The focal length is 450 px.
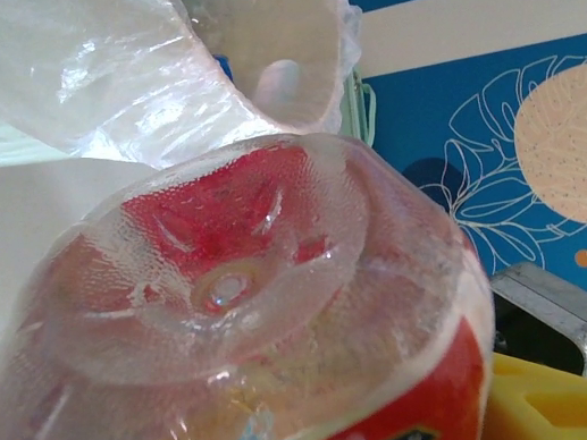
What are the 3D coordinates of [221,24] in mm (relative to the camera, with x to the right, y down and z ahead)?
(-53, -145, 322)

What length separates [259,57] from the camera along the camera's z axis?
30.7 centimetres

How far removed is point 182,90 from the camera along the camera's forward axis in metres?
0.14

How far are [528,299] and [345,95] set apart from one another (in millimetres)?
533

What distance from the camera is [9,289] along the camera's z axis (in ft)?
1.23

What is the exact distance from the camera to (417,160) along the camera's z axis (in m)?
0.74

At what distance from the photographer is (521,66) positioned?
0.68m

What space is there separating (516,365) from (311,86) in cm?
22.2

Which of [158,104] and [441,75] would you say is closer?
[158,104]

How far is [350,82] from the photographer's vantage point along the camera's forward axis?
63.8 cm

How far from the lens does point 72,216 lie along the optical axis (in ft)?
1.45

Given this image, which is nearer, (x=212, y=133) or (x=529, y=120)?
(x=212, y=133)

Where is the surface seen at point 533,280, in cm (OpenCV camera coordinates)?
(8.2, 2.1, 15.4)

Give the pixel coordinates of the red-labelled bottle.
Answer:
(265, 305)

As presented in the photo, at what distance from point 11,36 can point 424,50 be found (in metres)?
0.71

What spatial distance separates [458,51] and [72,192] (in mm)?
602

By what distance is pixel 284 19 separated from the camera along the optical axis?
0.30 meters
